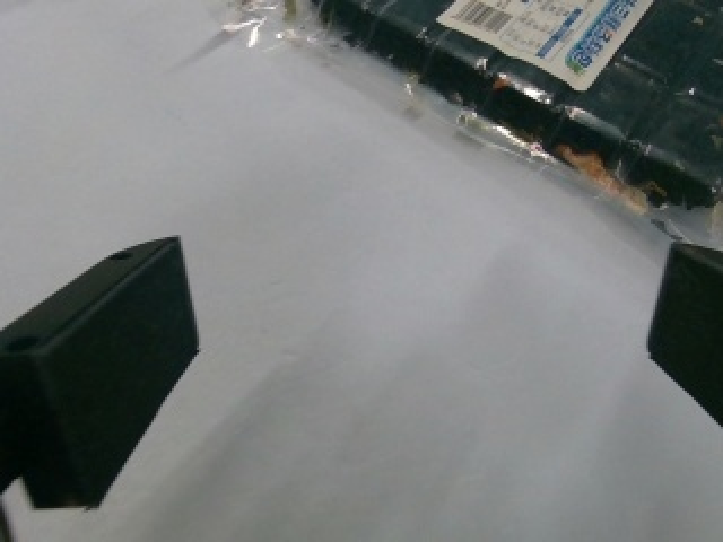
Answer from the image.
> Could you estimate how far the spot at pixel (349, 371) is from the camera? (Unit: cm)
12.9
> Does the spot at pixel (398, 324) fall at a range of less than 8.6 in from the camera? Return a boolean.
True
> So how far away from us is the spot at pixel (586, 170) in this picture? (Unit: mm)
158
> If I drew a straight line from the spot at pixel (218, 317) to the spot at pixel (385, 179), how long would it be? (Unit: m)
0.068
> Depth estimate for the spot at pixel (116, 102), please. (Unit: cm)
17.6
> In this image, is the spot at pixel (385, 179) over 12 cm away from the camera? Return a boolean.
True
